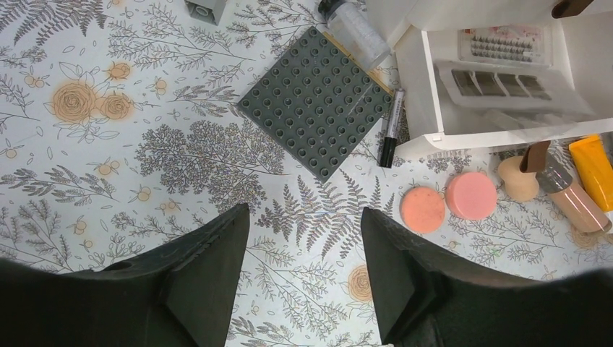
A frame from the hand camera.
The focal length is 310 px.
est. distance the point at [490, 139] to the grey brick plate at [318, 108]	17 centimetres
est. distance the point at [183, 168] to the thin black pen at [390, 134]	23 centimetres
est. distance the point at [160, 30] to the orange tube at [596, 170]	54 centimetres
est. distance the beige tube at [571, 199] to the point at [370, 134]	25 centimetres
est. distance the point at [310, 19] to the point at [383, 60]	10 centimetres
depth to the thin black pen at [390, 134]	34 centimetres
